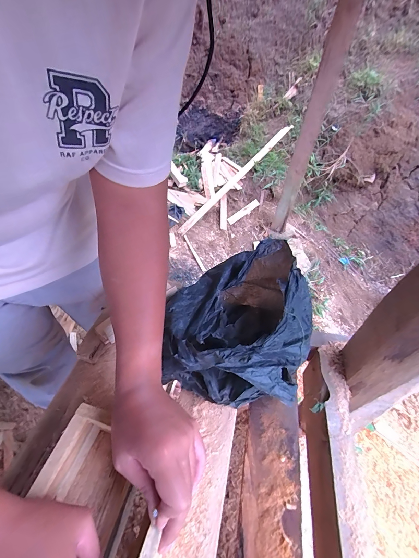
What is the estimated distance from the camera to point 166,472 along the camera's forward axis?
0.250 m

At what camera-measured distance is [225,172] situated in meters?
1.874

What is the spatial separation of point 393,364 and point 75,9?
1.650ft

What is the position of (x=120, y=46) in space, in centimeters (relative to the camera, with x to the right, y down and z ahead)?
(-6.5, -17.2, 19.1)

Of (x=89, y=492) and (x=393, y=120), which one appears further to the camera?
(x=393, y=120)

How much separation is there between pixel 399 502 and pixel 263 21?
3.079m

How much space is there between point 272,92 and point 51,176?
240.4 cm

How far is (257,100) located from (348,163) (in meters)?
0.896

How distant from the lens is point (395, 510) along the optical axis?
3.290 ft

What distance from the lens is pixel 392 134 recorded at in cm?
178.1

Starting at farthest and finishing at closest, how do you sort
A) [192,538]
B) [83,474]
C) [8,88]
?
[83,474], [192,538], [8,88]

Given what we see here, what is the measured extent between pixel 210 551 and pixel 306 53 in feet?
8.883

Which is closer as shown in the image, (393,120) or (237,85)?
(393,120)

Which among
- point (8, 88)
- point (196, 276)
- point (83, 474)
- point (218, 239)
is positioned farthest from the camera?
point (218, 239)

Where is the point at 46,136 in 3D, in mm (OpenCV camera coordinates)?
(-138, -121, 219)

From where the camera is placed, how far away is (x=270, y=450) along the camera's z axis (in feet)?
1.213

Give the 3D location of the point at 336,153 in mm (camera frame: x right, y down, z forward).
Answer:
(950, -942, 1932)

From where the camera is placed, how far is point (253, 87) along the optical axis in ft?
6.933

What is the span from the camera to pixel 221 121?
2163mm

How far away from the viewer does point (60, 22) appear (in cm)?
17.3

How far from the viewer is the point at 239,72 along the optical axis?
2098mm

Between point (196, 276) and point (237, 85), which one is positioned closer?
point (196, 276)

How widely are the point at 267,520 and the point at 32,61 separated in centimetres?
50.8
